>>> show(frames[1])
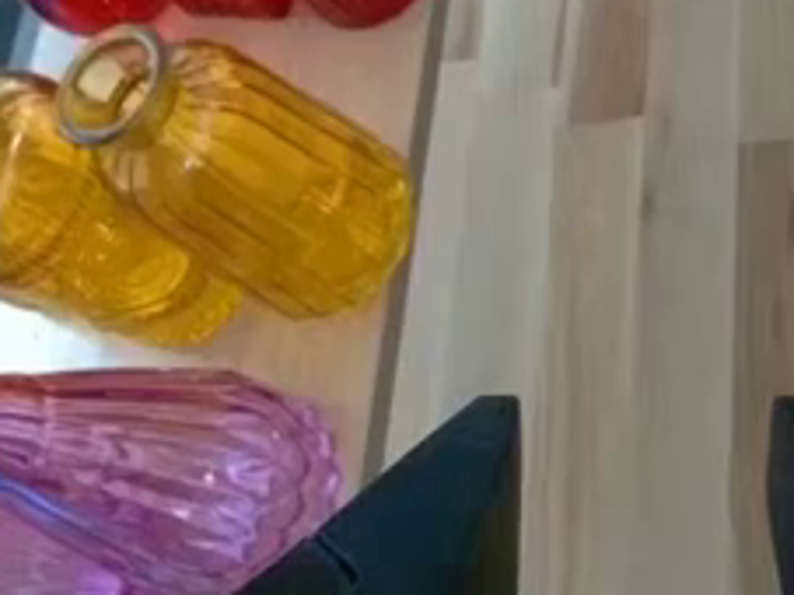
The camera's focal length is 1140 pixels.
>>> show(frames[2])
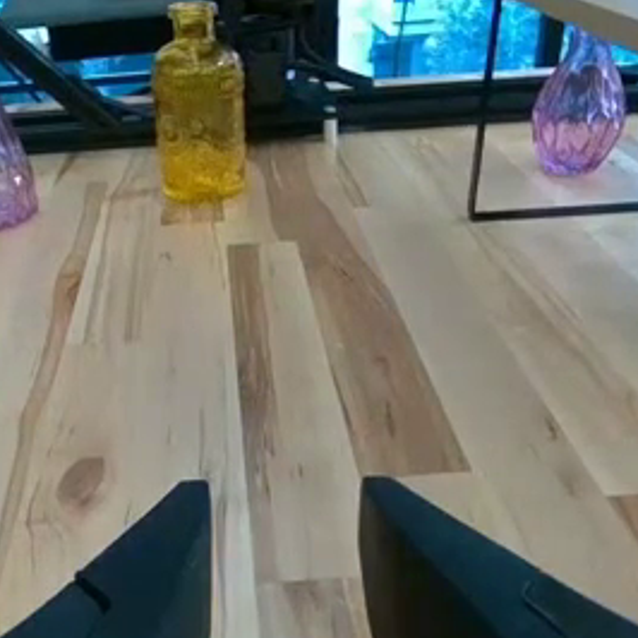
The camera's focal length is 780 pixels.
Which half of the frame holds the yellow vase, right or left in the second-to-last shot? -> left
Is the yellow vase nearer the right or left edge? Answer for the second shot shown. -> left
